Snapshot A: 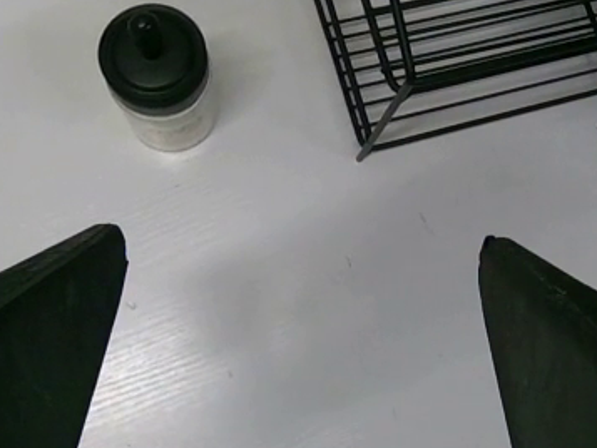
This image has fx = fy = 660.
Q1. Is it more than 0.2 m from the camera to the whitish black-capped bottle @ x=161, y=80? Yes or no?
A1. Yes.

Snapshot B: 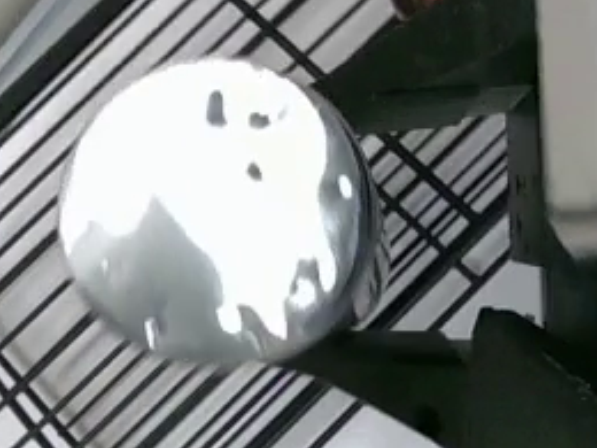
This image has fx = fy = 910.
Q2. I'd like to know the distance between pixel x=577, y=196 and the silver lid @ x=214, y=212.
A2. 0.073 m.

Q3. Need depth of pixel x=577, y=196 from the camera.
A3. 0.106 m.

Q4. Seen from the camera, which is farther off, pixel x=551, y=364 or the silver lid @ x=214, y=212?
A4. The silver lid @ x=214, y=212.

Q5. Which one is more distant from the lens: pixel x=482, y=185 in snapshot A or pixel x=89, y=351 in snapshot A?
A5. Pixel x=482, y=185 in snapshot A.

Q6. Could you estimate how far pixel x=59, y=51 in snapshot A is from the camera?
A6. 0.479 m.

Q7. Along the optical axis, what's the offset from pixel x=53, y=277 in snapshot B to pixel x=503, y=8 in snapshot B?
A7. -0.356 m.

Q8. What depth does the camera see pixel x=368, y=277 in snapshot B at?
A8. 0.172 m.

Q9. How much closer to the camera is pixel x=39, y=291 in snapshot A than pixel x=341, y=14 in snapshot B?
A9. 0.416 m.

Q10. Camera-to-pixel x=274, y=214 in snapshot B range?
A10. 0.160 m.

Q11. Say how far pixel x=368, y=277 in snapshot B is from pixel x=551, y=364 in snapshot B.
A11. 0.061 m.

